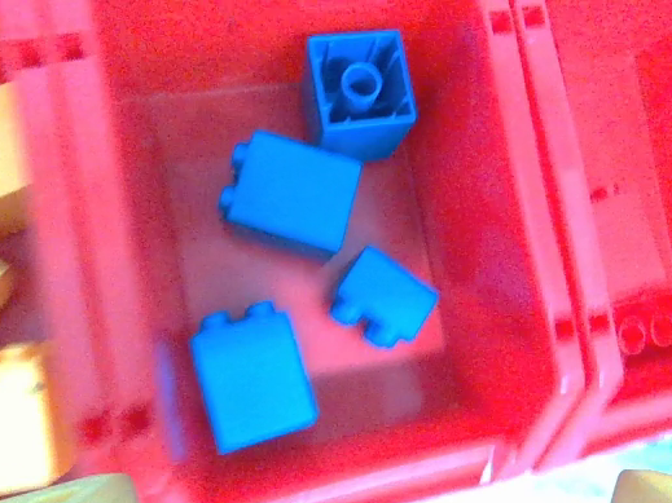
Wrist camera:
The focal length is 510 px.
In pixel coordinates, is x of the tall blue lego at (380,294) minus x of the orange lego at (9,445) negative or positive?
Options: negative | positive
positive
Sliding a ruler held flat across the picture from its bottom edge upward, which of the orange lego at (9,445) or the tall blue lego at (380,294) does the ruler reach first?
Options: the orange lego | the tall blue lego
the orange lego
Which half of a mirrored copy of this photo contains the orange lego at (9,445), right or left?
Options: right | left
right
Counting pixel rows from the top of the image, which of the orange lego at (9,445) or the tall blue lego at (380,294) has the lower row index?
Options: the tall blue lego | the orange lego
the tall blue lego
